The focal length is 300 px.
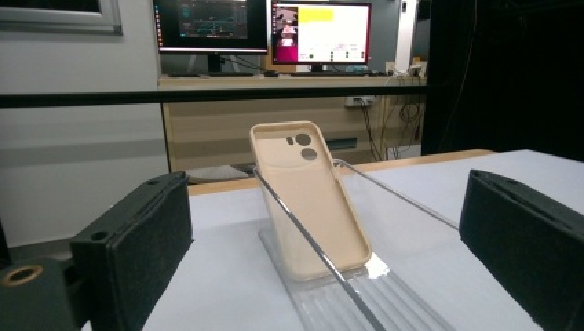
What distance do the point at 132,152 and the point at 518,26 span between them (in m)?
1.817

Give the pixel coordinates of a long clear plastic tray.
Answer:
(372, 304)

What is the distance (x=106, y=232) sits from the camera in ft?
0.200

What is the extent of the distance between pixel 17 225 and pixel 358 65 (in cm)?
195.1

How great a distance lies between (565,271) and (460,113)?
1634 millimetres

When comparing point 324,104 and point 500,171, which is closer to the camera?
point 500,171

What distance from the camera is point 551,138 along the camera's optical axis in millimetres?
1290

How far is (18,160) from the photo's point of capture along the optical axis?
1.175 meters

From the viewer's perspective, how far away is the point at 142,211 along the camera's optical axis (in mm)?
71

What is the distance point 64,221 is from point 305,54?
153.1cm

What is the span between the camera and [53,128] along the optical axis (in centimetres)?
118.9

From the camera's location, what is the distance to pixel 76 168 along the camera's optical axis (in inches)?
49.51

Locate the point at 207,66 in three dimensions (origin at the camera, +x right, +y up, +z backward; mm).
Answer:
(-560, 642, -1948)

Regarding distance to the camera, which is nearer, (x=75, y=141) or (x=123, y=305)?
(x=123, y=305)

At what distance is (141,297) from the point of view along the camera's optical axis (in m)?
0.067

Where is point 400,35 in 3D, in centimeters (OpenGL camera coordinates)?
(190.7, 231.6, -529.7)

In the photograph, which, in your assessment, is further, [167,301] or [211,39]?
[211,39]

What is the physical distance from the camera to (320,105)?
62.59 inches

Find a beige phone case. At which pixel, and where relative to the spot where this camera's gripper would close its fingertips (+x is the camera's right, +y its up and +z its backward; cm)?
[310, 192], offset (0.8, -1.9, -18.5)
